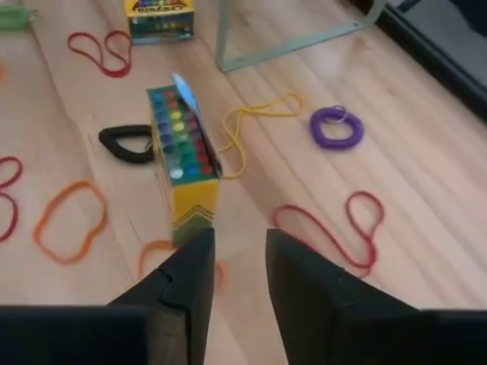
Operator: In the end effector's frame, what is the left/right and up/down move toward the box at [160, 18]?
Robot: Left: 0.070 metres, up: 0.099 metres
